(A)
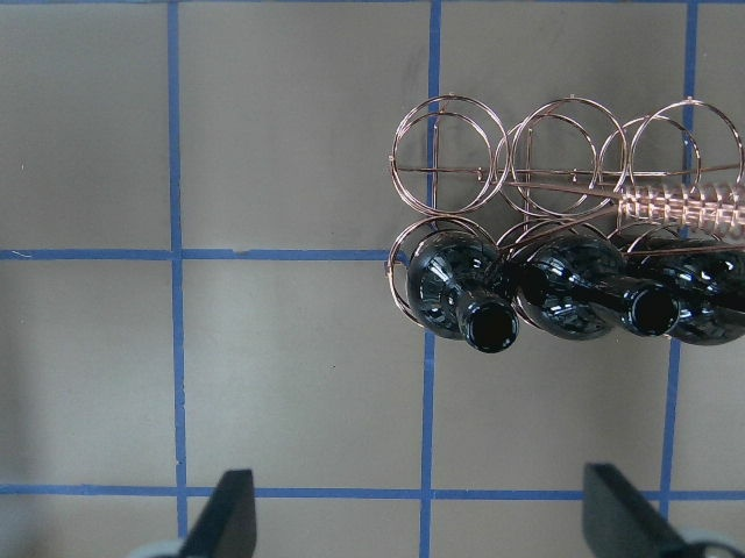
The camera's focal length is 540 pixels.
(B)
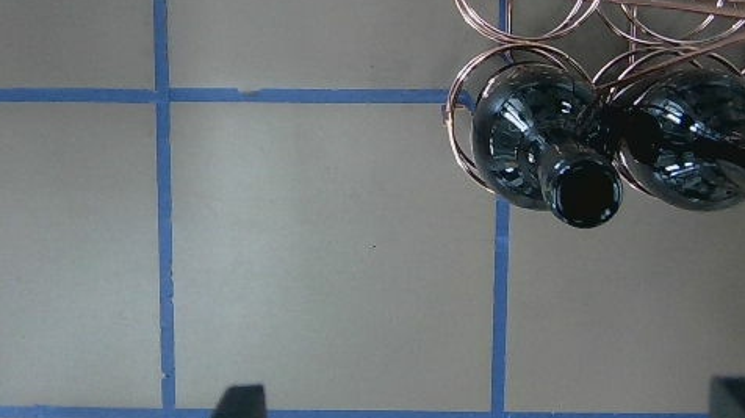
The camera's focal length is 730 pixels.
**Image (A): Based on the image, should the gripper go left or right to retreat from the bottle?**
Left

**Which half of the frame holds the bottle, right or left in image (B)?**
Right

